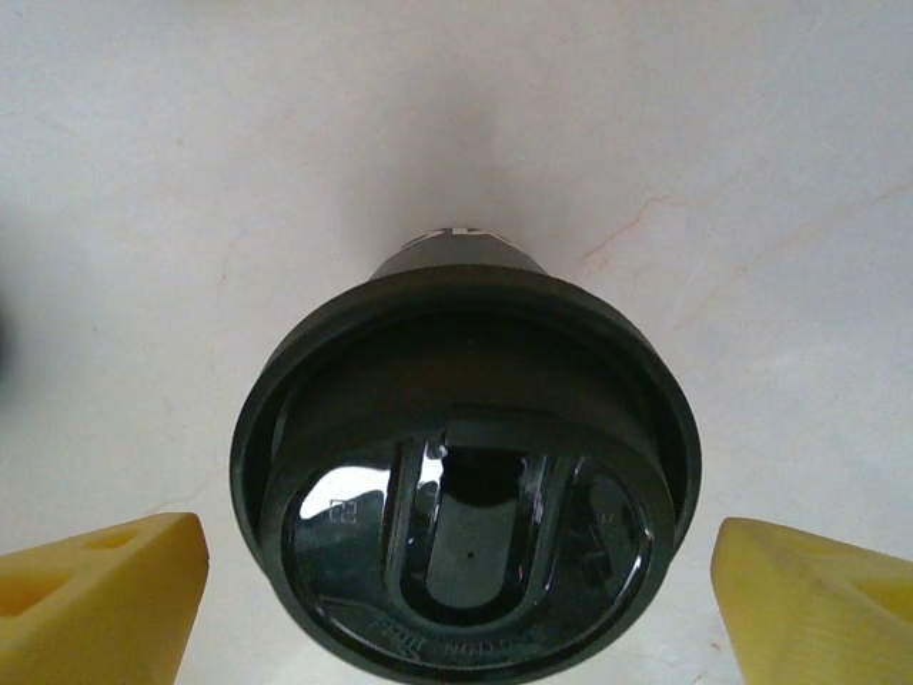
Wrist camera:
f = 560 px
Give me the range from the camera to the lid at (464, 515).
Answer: 8.9 centimetres.
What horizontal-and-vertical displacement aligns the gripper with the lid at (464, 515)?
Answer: Right 0.0 centimetres, up 0.8 centimetres.
